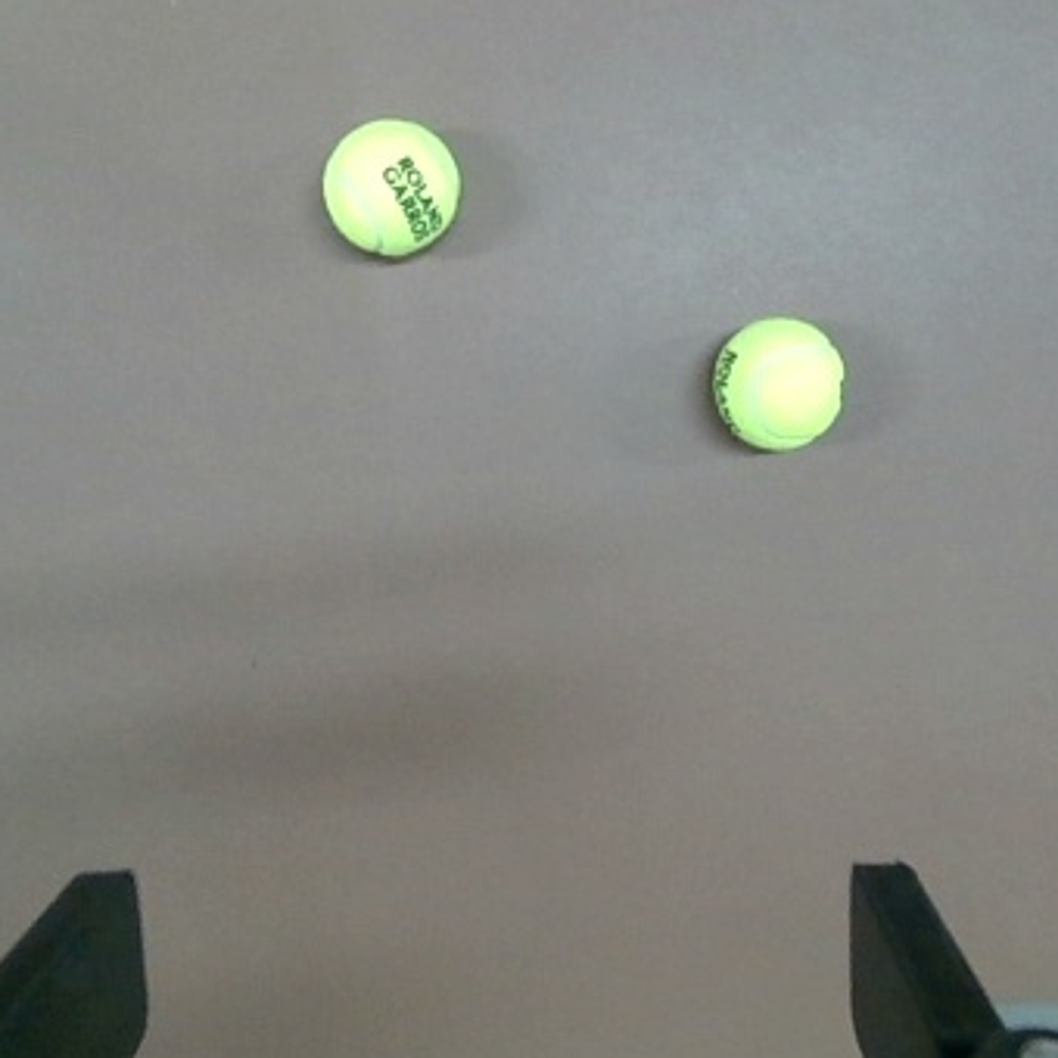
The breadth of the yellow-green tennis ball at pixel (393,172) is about 0.067 m.
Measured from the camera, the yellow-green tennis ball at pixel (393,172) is 0.594 m away.
